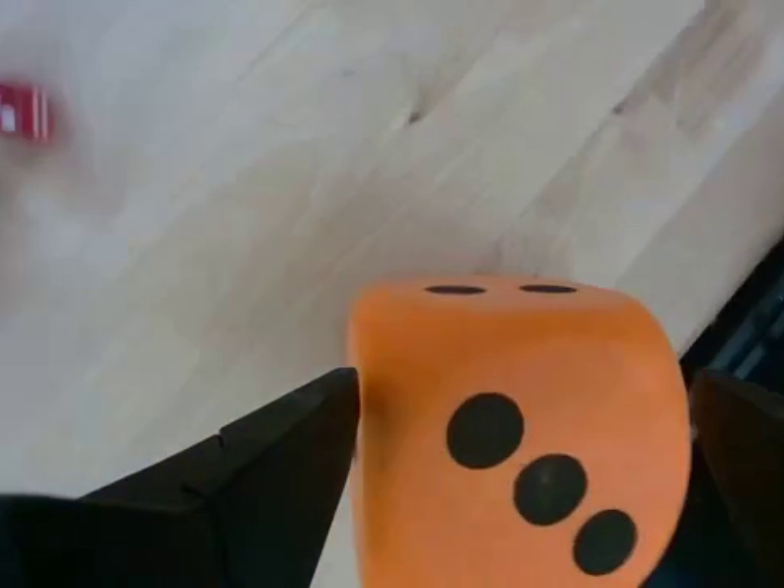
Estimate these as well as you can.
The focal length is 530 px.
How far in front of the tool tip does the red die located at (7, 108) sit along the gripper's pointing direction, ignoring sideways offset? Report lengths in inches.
1.6 in
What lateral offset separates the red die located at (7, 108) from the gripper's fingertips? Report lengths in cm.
Left by 12.5 cm
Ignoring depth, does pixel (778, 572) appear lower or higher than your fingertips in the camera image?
Lower
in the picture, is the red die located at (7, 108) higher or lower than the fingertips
Higher
